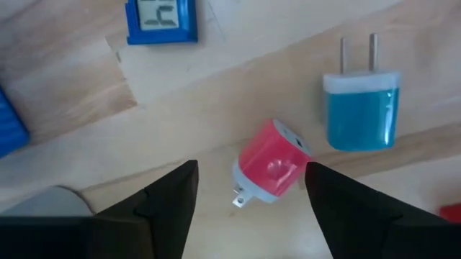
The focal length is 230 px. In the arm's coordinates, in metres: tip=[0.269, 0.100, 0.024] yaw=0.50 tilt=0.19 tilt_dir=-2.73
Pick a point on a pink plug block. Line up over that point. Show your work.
Pink plug block: pixel (272, 167)
Spot straight below the gripper: (255, 161)
Error right in the image ≈ 0.009 m
Error up in the image ≈ -0.003 m
Image right, in the arm's axes = (cos(yaw), sin(yaw)) = (cos(0.50), sin(0.50)) = (0.878, 0.479)
Image up, in the arm's axes = (-sin(yaw), cos(yaw)) = (-0.479, 0.878)
Move = error right × image right + error up × image up = 0.009 × (0.878, 0.479) + (-0.003) × (-0.479, 0.878) = (0.009, 0.002) m
Goal = tip + move = (0.269, 0.100) + (0.009, 0.002) = (0.278, 0.102) m
Distance to move = √(0.009² + 0.002²) = 0.009 m
Lined up already (within 0.02 m)? 0.009 < 0.02, so yes
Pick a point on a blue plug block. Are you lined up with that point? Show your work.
Blue plug block: pixel (360, 108)
Spot straight below the gripper: (255, 161)
Error right in the image ≈ 0.045 m
Error up in the image ≈ 0.029 m
Image right, in the arm's axes = (cos(yaw), sin(yaw)) = (cos(0.50), sin(0.50)) = (0.878, 0.479)
Image up, in the arm's axes = (-sin(yaw), cos(yaw)) = (-0.479, 0.878)
Move = error right × image right + error up × image up = 0.045 × (0.878, 0.479) + 0.029 × (-0.479, 0.878) = (0.026, 0.047) m
Goal = tip + move = (0.269, 0.100) + (0.026, 0.047) = (0.295, 0.147) m
Distance to move = √(0.026² + 0.047²) = 0.054 m
Lined up (within 0.02 m)? 0.054 ≥ 0.02, so no
